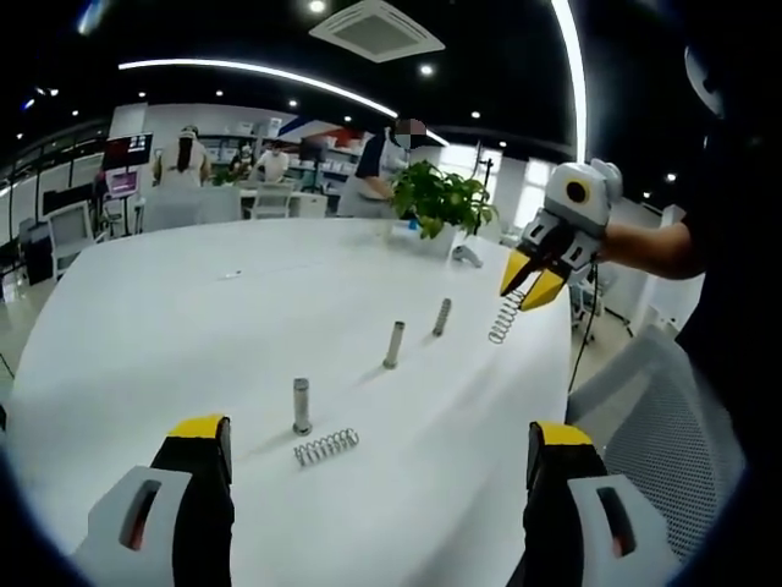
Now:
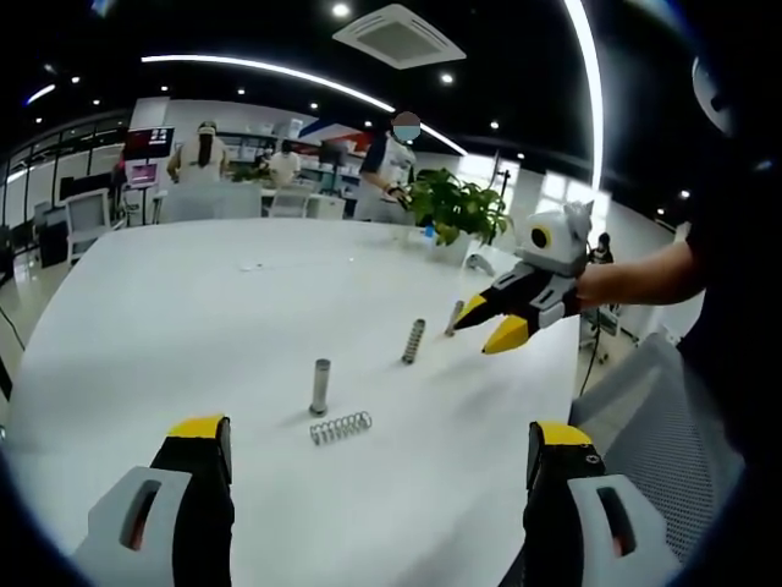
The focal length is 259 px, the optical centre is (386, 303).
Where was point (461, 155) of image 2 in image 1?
[442, 146]
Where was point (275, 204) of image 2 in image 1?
[257, 205]
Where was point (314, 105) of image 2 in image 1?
[293, 103]
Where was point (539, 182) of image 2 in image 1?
[522, 170]
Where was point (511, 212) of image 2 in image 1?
[495, 201]
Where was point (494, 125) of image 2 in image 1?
[475, 115]
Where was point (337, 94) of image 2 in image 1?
[317, 91]
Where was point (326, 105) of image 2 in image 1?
[305, 103]
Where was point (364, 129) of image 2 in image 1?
[344, 124]
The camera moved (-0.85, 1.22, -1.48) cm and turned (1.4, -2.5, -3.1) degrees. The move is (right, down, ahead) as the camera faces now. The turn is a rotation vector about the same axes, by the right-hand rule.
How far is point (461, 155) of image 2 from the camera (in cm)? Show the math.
Match in image 1: (442, 146)
Lens distortion: too large to triangulate
Depth by eye ≈ 494.8 cm
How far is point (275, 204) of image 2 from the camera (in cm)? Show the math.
Match in image 1: (257, 205)
Lens distortion: too large to triangulate
Depth by eye ≈ 263.3 cm
